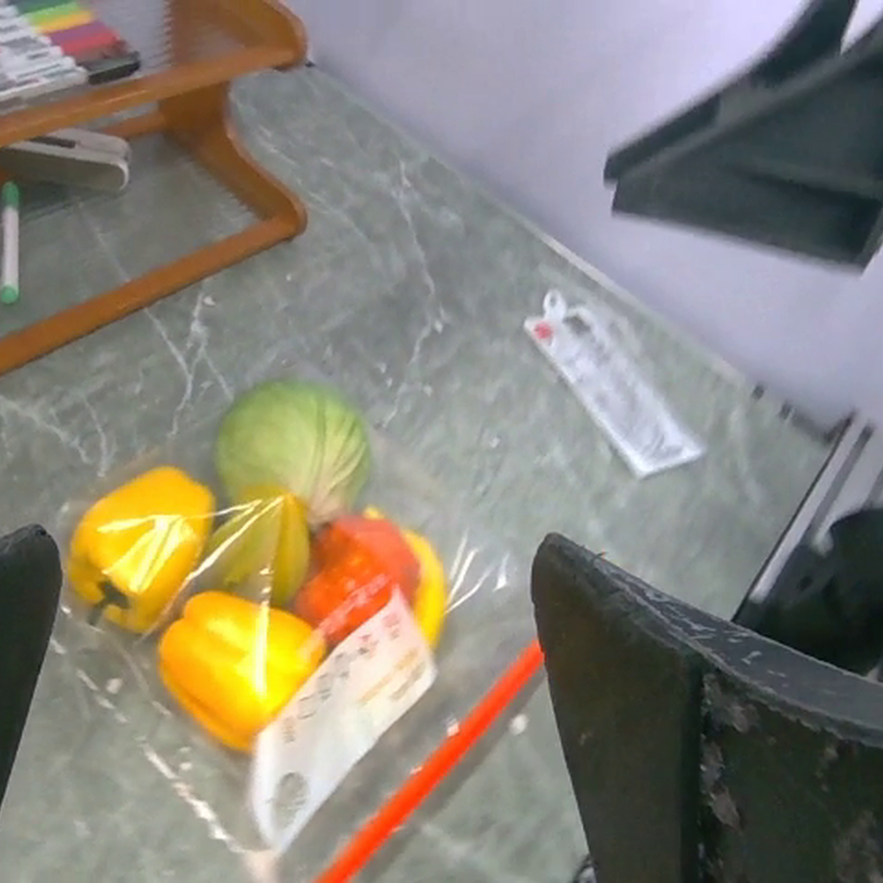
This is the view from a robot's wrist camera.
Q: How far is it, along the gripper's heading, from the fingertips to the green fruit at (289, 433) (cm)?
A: 22 centimetres.
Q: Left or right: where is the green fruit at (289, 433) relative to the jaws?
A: Pretty sure it's left.
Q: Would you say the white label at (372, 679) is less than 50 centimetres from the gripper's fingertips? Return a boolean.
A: True
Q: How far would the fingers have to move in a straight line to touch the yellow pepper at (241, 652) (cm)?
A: About 27 centimetres.
